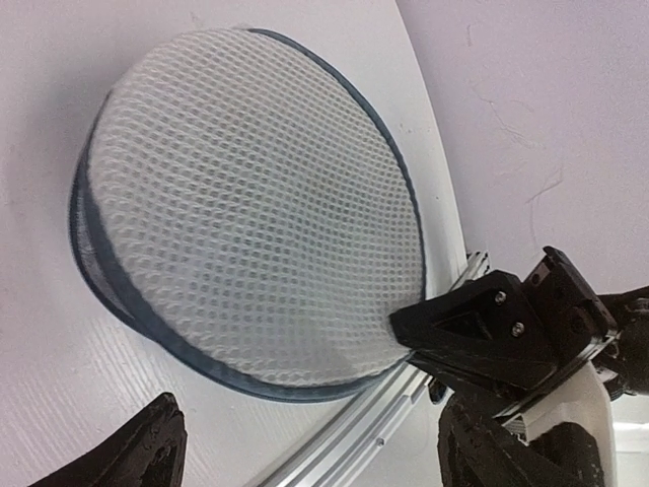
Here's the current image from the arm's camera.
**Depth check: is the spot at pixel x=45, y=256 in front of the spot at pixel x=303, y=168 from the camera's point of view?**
nope

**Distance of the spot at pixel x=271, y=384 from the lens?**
107 millimetres

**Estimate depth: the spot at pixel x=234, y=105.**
120 millimetres

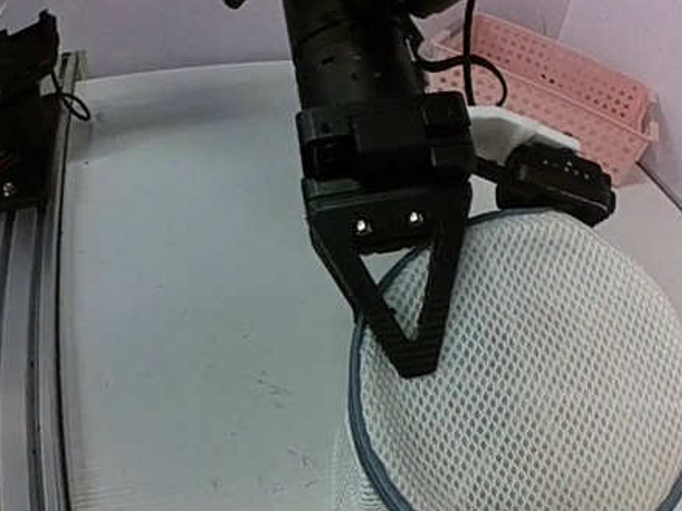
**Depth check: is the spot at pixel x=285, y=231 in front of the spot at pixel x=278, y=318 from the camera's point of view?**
nope

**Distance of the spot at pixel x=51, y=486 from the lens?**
264 millimetres

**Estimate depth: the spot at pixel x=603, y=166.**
592 millimetres

